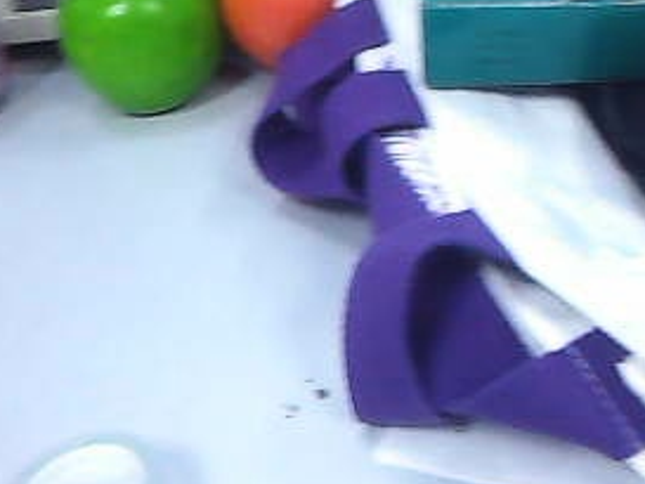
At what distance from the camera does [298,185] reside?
1.409 ft

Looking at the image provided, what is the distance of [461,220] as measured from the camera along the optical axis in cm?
32.0

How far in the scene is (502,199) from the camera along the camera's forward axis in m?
0.341

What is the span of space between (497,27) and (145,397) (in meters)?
0.171

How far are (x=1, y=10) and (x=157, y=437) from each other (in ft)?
1.090

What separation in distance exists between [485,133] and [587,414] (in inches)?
4.49

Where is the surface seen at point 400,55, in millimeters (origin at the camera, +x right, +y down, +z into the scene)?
(29, -70, 399)

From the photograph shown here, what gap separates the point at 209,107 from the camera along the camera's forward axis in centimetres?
53.1

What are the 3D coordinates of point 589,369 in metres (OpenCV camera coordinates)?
(0.071, 0.033, 0.289)

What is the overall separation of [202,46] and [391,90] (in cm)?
16.6

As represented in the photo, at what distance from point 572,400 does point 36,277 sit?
23.1cm

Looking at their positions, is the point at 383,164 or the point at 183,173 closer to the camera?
the point at 383,164

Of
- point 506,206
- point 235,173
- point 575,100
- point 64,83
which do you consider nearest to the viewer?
point 506,206

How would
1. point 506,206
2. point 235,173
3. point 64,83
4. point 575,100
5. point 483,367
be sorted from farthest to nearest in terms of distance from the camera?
1. point 64,83
2. point 235,173
3. point 575,100
4. point 506,206
5. point 483,367

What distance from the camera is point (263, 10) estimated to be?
0.501m

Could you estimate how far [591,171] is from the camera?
364 mm

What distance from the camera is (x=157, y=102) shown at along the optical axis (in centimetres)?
52.4

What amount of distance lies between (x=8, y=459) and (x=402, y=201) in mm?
149

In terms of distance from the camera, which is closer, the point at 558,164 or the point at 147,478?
the point at 147,478

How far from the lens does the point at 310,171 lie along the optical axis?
0.426 metres

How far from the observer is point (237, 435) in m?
0.343

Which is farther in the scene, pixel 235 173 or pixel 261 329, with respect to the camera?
pixel 235 173

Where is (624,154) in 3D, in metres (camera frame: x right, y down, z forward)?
(0.101, -0.029, 0.356)
